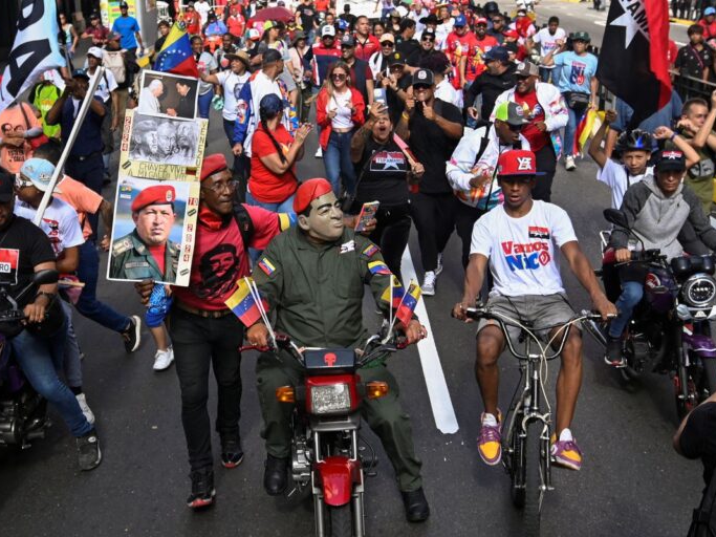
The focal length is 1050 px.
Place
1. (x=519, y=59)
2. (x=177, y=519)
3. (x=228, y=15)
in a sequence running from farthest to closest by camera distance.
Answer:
(x=228, y=15), (x=519, y=59), (x=177, y=519)

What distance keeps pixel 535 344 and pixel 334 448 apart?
4.93ft

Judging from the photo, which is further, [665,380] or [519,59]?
[519,59]

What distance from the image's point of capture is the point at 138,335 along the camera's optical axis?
834 cm

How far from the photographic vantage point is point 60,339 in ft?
20.7

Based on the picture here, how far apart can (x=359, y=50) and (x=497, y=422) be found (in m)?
12.2

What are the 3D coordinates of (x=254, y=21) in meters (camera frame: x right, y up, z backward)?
(-2.27, 5.40, -22.86)

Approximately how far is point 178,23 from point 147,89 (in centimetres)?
165

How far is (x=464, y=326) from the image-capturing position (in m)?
8.78

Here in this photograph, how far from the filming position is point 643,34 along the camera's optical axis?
293 inches

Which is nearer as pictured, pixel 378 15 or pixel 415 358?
pixel 415 358

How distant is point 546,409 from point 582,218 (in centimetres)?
720

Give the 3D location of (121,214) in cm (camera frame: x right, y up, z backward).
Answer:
(-128, 29, -560)

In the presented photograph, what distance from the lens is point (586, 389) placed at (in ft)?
24.5

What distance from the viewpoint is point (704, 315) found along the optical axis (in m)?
6.49

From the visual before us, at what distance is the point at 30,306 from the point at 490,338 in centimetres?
249

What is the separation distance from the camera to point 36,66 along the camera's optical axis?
788 centimetres

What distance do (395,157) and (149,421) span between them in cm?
321

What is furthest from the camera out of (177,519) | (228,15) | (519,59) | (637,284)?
(228,15)

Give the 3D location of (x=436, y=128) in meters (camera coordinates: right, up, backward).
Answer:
(0.67, 1.20, -9.08)

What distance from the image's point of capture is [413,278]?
32.7ft

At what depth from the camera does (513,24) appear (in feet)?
87.3

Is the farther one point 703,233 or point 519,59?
point 519,59
